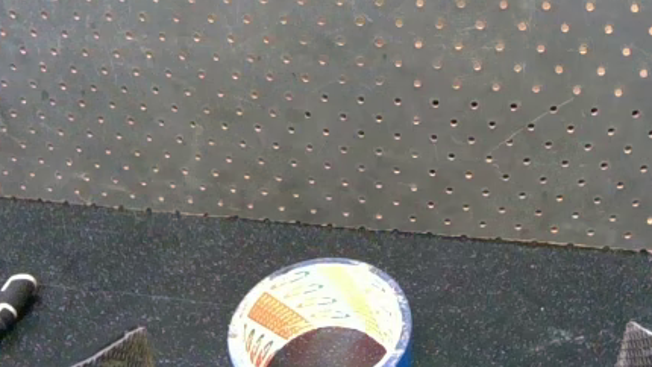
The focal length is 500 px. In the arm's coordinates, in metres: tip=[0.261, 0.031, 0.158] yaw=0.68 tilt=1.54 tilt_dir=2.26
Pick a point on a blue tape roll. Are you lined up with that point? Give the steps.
Blue tape roll: at (322, 352)
Spot straight below the gripper: below the picture
Error right in the picture ≈ -0.042 m
Error up in the picture ≈ 0.126 m
Picture right, in the arm's axes = (cos(yaw), sin(yaw)) = (cos(0.68), sin(0.68)) = (0.778, 0.629)
Picture up, in the arm's axes = (-sin(yaw), cos(yaw)) = (-0.629, 0.778)
Move = error right × picture right + error up × picture up = -0.042 × (0.778, 0.629) + 0.126 × (-0.629, 0.778) = (-0.112, 0.072) m
Goal = tip + move = (0.261, 0.031) + (-0.112, 0.072) = (0.149, 0.103) m
Distance to move = √((-0.112)² + 0.072²) = 0.133 m
Lined up (within 0.02 m)? 0.133 ≥ 0.02, so no
